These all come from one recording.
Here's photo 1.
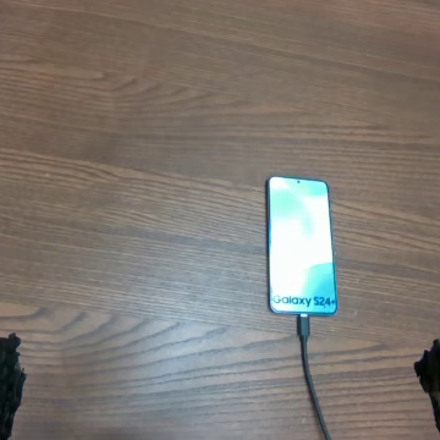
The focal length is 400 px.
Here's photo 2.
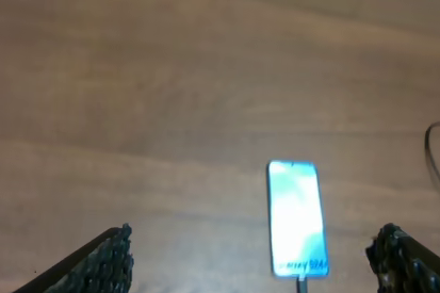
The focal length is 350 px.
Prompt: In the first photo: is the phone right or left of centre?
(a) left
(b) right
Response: b

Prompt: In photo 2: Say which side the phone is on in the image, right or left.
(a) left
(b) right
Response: b

